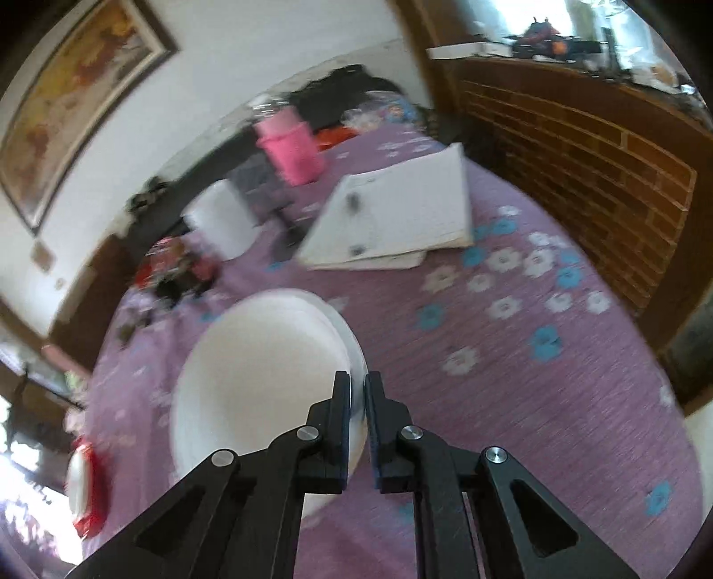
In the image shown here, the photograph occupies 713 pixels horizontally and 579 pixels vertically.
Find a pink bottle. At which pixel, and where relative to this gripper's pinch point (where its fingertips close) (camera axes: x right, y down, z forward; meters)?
(290, 147), offset (-0.106, -0.308, 0.269)

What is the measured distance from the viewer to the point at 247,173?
0.292 m

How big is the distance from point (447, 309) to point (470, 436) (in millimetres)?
98

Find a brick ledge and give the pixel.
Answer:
(579,156)

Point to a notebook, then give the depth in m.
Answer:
(400, 218), 0.272 m

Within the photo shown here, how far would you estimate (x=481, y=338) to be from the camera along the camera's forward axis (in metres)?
0.176

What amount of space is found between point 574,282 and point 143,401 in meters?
0.525

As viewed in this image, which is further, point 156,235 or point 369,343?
point 156,235

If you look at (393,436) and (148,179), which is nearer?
(393,436)

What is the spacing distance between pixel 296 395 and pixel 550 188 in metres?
0.956

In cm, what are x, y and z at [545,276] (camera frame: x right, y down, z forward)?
(14.9, -2.4, 17.2)

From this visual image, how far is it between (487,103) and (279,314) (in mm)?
1102

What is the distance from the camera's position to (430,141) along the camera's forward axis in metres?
0.377

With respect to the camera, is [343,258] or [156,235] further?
[156,235]

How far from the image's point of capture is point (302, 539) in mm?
140

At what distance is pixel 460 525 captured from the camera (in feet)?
0.137

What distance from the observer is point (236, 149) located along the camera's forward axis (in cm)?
117.6

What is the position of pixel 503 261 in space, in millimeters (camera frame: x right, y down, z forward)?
(124, -38, 199)

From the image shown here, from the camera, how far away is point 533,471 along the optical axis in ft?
0.368

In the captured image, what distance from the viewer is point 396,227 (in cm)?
26.7
